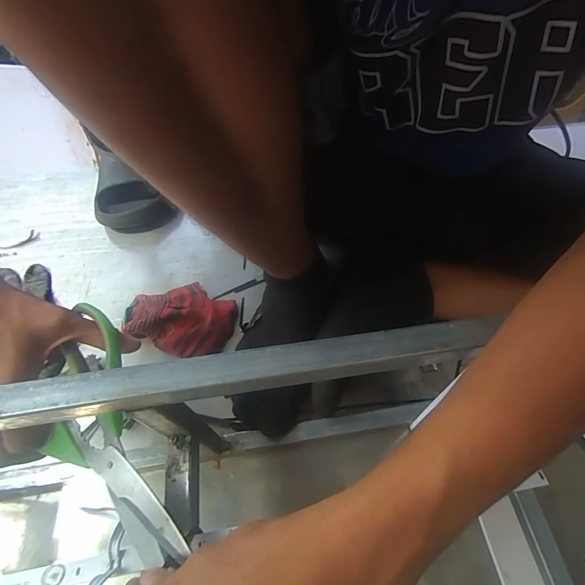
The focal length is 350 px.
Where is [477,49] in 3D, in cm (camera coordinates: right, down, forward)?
(10.6, -13.7, 20.5)

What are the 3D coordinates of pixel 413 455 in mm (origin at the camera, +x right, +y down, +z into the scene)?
(53, 72, 146)

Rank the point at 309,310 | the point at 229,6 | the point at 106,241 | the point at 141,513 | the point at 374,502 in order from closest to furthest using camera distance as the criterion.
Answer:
the point at 374,502
the point at 229,6
the point at 141,513
the point at 309,310
the point at 106,241

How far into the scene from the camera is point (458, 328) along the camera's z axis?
21.0cm

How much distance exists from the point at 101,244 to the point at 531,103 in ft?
1.763

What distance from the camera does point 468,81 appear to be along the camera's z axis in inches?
8.62

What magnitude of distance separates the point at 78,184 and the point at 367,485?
0.668 metres

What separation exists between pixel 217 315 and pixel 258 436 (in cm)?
16.0

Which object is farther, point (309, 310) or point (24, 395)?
point (309, 310)

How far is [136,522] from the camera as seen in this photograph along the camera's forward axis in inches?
8.87

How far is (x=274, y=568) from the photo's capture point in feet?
0.439

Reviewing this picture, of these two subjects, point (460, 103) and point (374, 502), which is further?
point (460, 103)

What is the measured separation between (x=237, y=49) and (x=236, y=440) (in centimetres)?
31.8

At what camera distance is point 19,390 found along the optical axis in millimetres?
201

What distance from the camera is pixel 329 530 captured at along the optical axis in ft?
0.456

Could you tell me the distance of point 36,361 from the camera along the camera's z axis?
263mm

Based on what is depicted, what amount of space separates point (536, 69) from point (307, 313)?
0.277 meters

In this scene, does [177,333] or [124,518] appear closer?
[124,518]

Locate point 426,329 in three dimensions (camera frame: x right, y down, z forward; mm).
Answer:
(83, 24, 211)

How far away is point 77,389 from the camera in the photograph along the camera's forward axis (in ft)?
0.653

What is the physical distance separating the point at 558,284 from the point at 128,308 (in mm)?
455

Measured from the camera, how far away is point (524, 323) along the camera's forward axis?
0.166 meters

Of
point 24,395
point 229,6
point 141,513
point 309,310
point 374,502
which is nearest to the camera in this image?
point 374,502
